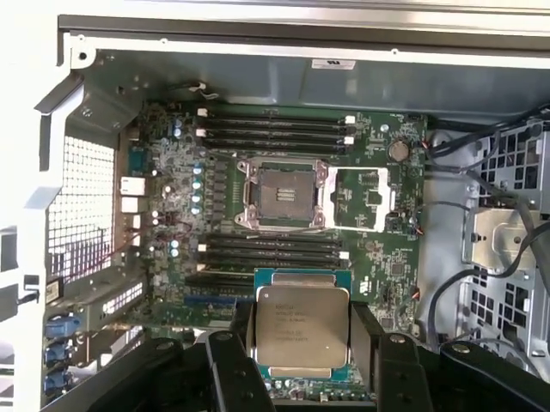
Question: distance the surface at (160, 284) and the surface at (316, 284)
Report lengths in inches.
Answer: 9.8

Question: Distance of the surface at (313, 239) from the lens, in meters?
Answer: 0.353

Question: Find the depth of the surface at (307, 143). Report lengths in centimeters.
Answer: 35.2

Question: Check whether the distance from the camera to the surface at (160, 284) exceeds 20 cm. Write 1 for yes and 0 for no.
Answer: 1

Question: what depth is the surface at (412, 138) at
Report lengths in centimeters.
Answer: 35.3

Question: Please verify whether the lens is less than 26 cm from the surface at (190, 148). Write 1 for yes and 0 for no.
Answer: 0

